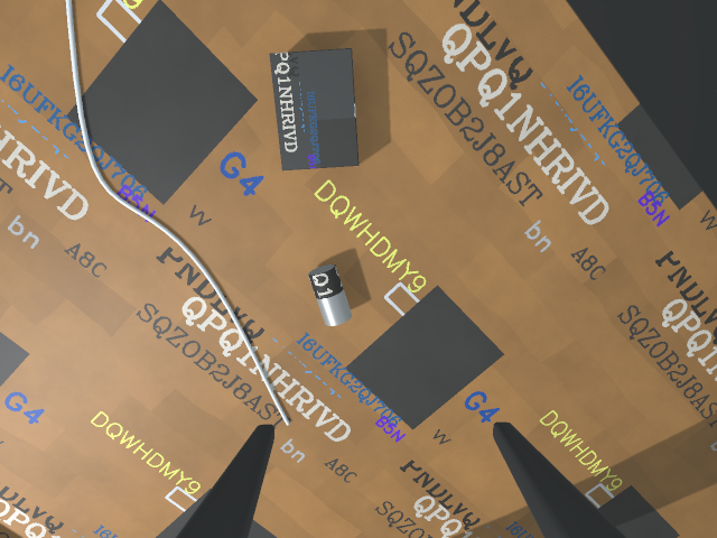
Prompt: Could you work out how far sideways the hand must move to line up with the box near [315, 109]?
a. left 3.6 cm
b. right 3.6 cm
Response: a

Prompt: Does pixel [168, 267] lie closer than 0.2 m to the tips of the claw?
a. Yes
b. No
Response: b

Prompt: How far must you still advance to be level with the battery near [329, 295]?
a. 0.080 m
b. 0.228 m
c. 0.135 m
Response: b

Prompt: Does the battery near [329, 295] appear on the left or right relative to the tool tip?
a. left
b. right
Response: a

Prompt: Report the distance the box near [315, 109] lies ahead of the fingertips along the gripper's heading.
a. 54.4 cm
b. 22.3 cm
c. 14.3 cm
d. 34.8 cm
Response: b

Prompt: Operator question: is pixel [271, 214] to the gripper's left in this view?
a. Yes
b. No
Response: a

